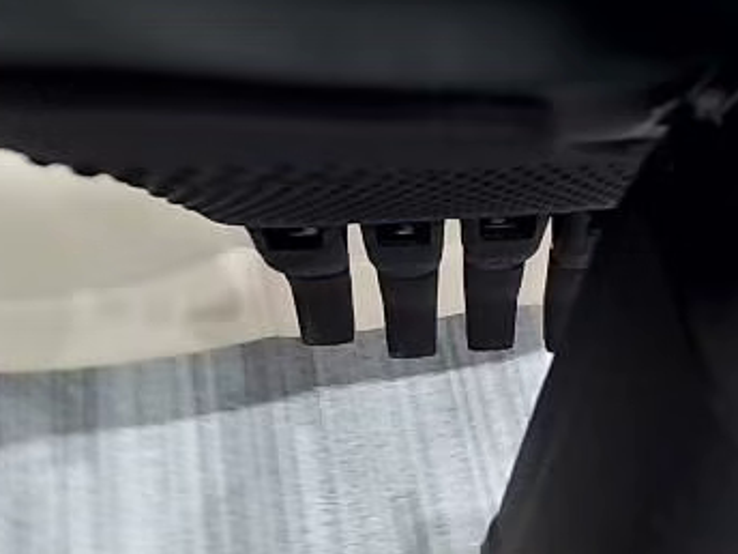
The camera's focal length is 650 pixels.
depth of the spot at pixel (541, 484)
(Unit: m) Approximately 0.078 m.
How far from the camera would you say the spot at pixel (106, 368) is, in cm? It's about 62.5 cm away.
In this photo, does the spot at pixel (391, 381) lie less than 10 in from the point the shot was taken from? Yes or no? No
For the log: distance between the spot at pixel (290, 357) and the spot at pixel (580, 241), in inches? Looks like 20.6 in.
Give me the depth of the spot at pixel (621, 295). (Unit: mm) I'd say 65 mm.
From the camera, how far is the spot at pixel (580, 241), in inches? Looks like 4.9 in.
